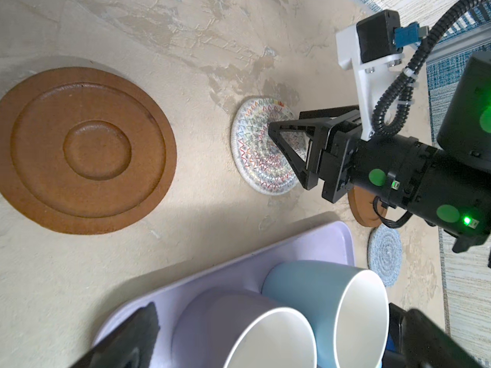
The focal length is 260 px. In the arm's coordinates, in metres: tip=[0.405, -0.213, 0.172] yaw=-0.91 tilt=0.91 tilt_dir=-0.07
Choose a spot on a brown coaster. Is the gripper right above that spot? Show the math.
Brown coaster: pixel (80, 148)
Going straight down, the gripper lands at: (150, 269)
Gap right in the picture ≈ -0.055 m
Gap up in the picture ≈ 0.083 m
Picture right, in the arm's axes = (cos(yaw), sin(yaw)) = (cos(-0.91), sin(-0.91)) = (0.614, -0.790)
Picture up, in the arm's axes = (-sin(yaw), cos(yaw)) = (0.790, 0.614)
Move = gap right × picture right + gap up × picture up = -0.055 × (0.614, -0.790) + 0.083 × (0.790, 0.614) = (0.032, 0.094) m
Goal = tip + move = (0.405, -0.213) + (0.032, 0.094) = (0.437, -0.119) m
Distance to move = √(0.032² + 0.094²) = 0.099 m
Lined up (within 0.02 m)? 0.099 ≥ 0.02, so no
